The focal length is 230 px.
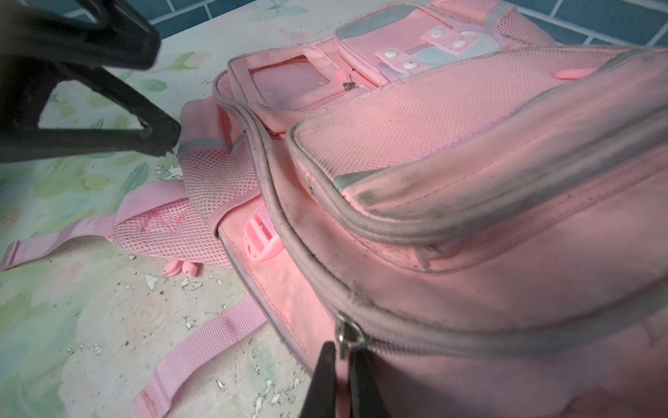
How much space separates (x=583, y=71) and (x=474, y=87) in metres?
0.074

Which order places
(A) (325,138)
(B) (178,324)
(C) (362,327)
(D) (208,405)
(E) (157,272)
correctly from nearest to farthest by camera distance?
1. (C) (362,327)
2. (A) (325,138)
3. (D) (208,405)
4. (B) (178,324)
5. (E) (157,272)

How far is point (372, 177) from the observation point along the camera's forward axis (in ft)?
0.341

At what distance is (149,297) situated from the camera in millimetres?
201

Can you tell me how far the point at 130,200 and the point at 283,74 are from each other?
0.192 meters

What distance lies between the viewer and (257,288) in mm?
146

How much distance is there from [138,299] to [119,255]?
53 mm

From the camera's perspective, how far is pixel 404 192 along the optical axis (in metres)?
0.099

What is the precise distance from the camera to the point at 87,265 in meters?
0.219

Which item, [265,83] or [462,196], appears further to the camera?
[265,83]

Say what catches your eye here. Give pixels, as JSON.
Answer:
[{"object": "main zip", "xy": [506, 344]}]

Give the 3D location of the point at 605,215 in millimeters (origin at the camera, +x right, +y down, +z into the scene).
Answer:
(103, -2, 91)

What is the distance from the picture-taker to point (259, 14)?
0.451 metres

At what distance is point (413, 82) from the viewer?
0.153 meters

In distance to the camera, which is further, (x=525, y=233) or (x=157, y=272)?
(x=157, y=272)

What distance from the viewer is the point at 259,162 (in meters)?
0.128

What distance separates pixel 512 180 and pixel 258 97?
22.2 centimetres

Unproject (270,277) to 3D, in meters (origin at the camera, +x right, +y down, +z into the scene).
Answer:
(-0.042, 0.033, 0.142)
